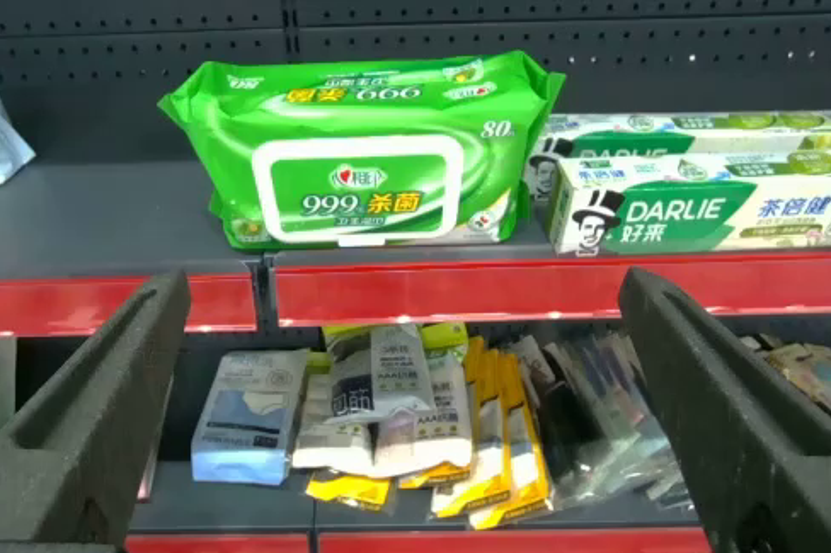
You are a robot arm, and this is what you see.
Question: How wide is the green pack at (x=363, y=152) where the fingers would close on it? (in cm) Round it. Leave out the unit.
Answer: 11

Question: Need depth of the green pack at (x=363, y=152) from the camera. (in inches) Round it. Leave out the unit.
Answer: 12

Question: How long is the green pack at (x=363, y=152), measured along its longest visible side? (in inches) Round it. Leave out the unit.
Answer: 7

